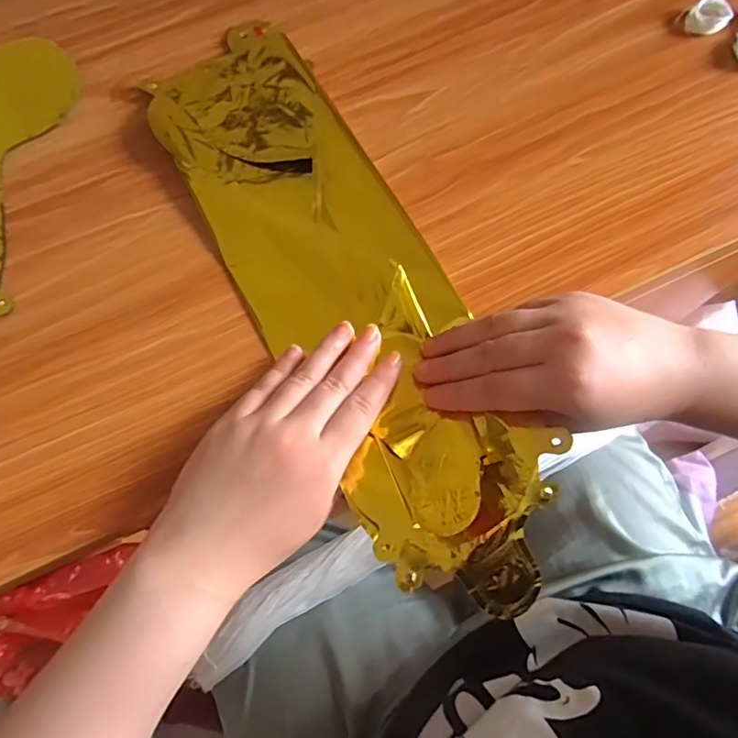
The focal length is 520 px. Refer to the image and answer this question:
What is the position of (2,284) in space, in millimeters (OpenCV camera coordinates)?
(-242, -56, 351)

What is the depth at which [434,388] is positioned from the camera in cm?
30.6

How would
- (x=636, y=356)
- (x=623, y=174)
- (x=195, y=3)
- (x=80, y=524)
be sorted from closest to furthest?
1. (x=636, y=356)
2. (x=80, y=524)
3. (x=623, y=174)
4. (x=195, y=3)

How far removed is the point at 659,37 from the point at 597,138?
10.8 cm

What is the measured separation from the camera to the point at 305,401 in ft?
0.974

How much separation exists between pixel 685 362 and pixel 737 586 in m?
0.307

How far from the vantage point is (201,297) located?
0.347 meters

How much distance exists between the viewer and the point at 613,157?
1.177 ft

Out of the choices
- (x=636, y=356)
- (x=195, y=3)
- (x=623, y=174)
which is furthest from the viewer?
(x=195, y=3)

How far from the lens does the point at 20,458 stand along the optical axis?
32.4cm

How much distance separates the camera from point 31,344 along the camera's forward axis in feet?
1.130

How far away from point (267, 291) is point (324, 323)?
44mm

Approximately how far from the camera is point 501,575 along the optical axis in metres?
0.290

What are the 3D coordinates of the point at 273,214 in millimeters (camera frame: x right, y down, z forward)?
(-64, -104, 354)

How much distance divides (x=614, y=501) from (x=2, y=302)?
1.683 feet

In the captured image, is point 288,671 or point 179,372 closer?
point 179,372

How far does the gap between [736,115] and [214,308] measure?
392 millimetres

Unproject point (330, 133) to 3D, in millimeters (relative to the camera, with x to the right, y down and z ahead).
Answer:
(-27, -164, 367)

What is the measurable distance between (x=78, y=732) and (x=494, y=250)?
1.131ft

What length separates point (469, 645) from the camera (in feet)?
1.327

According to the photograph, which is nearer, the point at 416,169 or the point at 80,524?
the point at 80,524

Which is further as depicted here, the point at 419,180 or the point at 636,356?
the point at 419,180

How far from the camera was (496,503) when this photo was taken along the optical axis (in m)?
0.290
